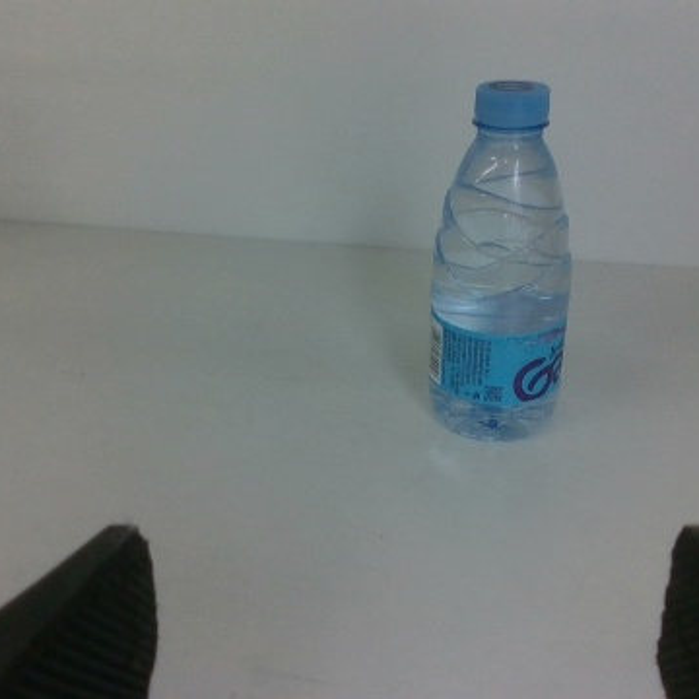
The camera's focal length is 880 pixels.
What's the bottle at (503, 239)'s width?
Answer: The bottle at (503, 239) has a width of 0.061 m.
